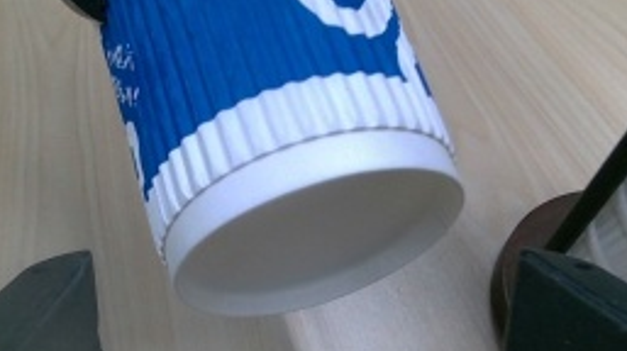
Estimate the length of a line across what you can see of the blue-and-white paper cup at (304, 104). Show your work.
True span ~ 5.2 cm
Edge pixels: (133, 150), (420, 74)
Span in the image = sqrt((420 - 133)**2 + (150 - 74)**2) = 297 px
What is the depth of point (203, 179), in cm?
8.2
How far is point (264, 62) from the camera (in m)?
0.083
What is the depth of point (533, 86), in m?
0.258
